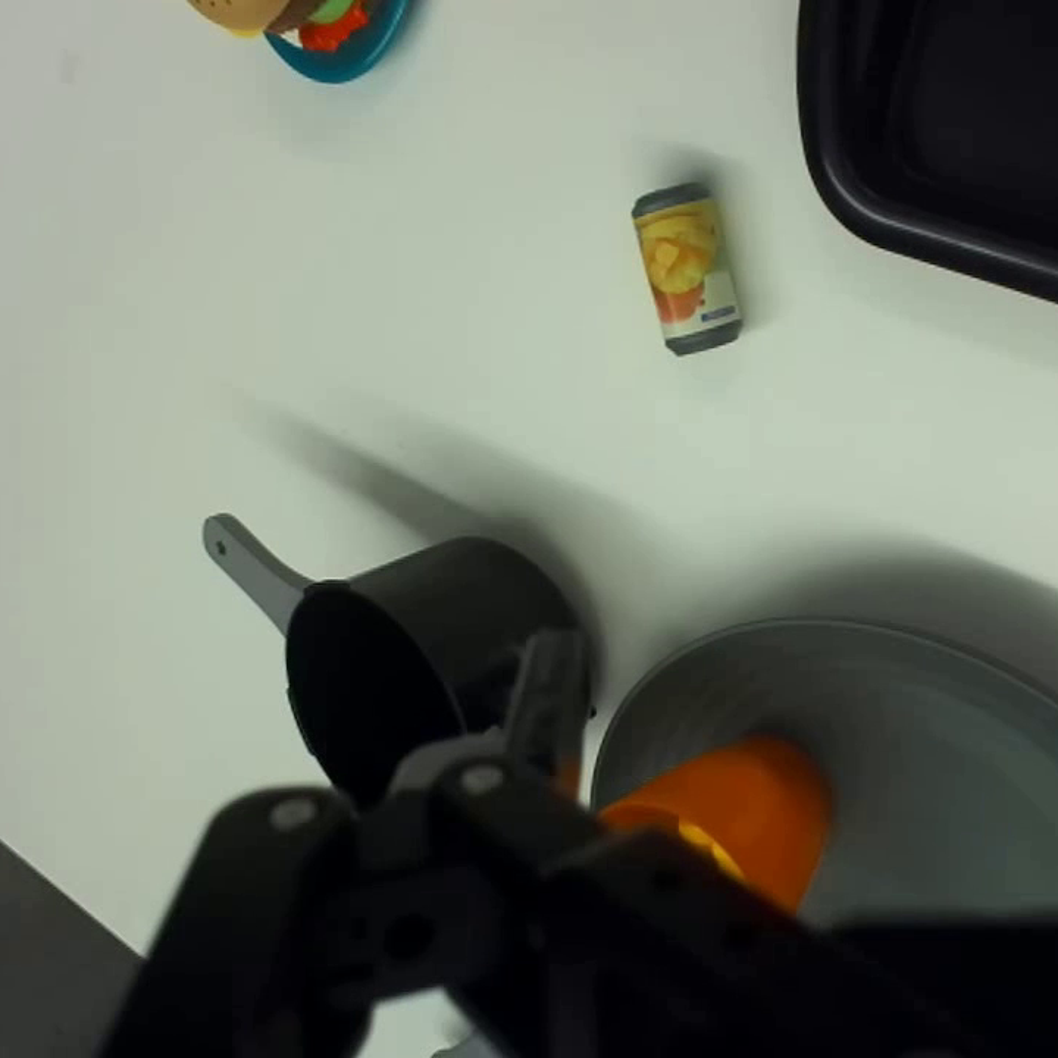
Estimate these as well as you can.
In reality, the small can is 0.027 m wide.
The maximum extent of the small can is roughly 0.053 m.
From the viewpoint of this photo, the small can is 0.350 m away.
